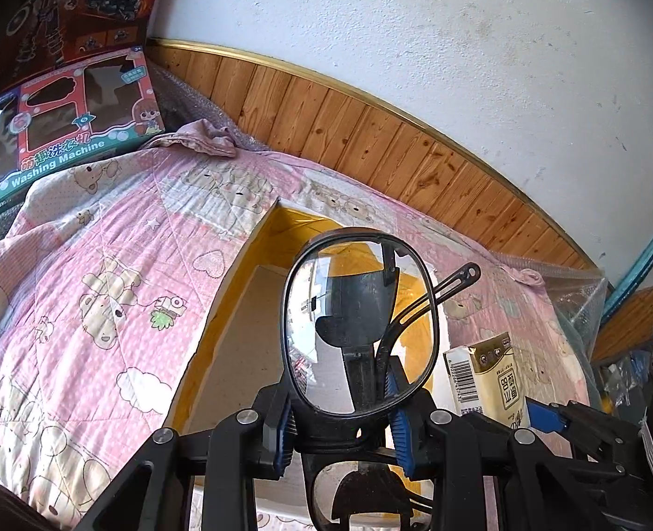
Operator: Along the viewing direction, how far away is the point at x=353, y=78? Round it.
Robot: 54 cm
Operator: How far is the open white box at x=232, y=346 from where the picture was taken? Round it.
Robot: 31 cm
Operator: What's the camera's distance to the point at x=152, y=339? Round it.
Robot: 27 cm
